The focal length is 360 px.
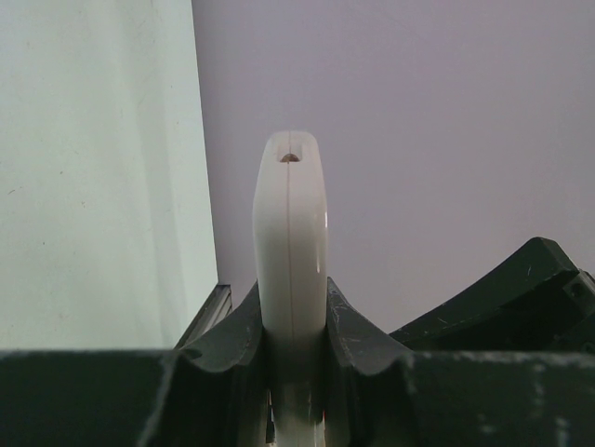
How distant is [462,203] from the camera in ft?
2.36

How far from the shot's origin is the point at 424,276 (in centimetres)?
75.6

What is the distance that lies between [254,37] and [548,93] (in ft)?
1.82

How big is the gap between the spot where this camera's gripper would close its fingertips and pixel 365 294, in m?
0.65

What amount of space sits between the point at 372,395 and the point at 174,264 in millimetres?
474

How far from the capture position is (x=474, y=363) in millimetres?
33

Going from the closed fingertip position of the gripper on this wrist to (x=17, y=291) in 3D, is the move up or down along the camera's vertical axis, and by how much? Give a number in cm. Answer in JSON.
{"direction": "down", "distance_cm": 2.3}

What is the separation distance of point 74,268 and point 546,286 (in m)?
0.31

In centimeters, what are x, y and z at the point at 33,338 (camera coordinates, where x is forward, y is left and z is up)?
(23.6, 17.5, -7.3)

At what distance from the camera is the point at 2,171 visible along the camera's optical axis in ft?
0.70

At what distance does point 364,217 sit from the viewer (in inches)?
28.86

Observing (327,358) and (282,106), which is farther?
(282,106)

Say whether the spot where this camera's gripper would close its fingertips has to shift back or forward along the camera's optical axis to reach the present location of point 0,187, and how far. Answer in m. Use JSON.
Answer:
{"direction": "forward", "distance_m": 0.064}

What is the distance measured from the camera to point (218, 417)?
0.06 m

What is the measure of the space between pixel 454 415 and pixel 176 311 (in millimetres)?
497

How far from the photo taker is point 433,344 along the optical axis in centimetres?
17.2

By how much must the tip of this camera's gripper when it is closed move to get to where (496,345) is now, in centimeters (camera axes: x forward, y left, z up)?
(2.4, -9.6, -3.9)

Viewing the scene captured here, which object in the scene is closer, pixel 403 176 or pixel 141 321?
pixel 141 321

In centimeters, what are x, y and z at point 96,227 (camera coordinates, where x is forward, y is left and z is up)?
(30.8, 17.5, -0.1)

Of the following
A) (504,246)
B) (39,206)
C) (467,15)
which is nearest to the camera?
(39,206)

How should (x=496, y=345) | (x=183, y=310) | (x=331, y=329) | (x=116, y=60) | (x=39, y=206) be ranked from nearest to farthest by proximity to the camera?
1. (x=331, y=329)
2. (x=496, y=345)
3. (x=39, y=206)
4. (x=116, y=60)
5. (x=183, y=310)

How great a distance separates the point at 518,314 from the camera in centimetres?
16.3

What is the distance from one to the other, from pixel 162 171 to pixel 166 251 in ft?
0.33

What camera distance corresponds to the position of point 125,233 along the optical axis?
35.8cm

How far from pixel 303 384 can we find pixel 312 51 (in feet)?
2.24

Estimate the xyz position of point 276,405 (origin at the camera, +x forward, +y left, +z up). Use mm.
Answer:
(105, 7, -52)

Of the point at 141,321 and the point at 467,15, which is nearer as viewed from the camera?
the point at 141,321
